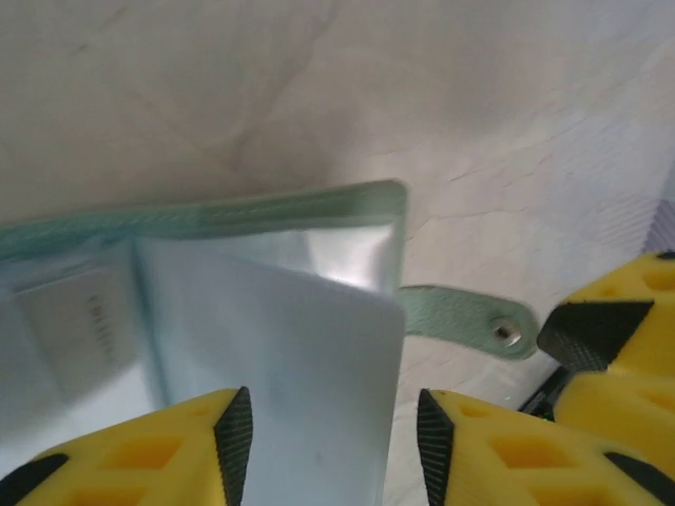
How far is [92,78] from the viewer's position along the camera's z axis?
8.3cm

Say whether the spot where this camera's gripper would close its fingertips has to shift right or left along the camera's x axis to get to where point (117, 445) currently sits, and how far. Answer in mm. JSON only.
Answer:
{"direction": "left", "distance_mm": 35}

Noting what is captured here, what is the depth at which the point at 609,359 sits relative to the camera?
10.4 centimetres

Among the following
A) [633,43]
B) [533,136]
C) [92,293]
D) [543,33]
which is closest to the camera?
[92,293]

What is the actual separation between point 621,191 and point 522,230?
0.174 metres

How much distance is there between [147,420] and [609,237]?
0.420 meters

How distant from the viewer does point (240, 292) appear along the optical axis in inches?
4.28

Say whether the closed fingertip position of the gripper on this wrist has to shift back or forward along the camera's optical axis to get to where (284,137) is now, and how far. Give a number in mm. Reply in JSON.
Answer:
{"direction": "forward", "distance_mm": 24}

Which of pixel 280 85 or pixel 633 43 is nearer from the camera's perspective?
pixel 280 85

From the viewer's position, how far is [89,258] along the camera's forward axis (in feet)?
0.293

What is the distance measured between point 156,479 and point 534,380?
399 mm

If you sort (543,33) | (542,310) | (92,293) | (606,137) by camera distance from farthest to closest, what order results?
(542,310) → (606,137) → (543,33) → (92,293)

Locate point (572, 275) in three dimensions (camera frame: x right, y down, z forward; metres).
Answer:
(0.201, 0.018, 0.343)

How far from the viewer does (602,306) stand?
0.101m

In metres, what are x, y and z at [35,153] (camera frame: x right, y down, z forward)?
(-0.059, -0.020, 0.081)

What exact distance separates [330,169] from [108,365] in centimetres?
8.3

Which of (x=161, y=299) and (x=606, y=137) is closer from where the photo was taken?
(x=161, y=299)

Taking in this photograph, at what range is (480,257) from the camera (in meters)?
0.222

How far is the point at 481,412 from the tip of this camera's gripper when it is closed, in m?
0.032

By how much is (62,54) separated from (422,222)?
5.31 inches

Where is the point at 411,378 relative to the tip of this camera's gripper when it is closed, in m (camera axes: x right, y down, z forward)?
(0.042, 0.031, 0.128)

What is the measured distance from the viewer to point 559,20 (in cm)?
18.9

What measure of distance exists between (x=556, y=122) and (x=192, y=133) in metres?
0.204

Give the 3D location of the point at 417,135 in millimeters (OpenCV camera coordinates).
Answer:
(32, -44, 153)

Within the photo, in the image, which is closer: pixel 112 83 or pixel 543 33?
pixel 112 83

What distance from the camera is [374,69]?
12.9 centimetres

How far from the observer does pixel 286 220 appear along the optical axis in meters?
0.124
